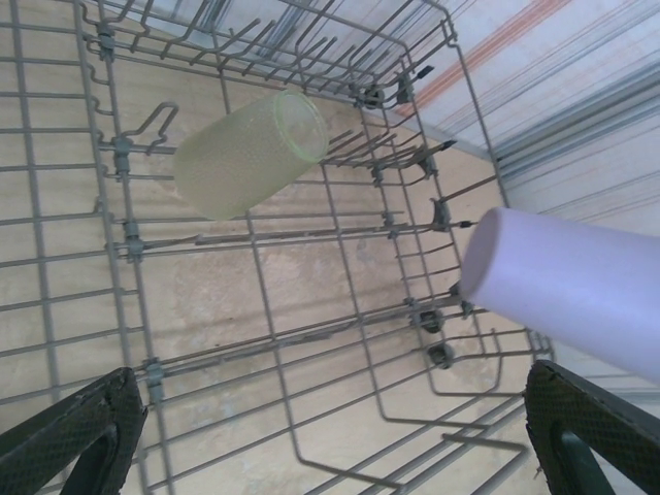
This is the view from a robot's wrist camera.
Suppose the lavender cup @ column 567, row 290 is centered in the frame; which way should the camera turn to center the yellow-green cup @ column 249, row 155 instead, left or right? left
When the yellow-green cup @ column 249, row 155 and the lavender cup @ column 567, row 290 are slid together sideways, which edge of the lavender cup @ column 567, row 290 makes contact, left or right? left
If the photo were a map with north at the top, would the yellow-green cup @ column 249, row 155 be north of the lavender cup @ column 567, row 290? yes
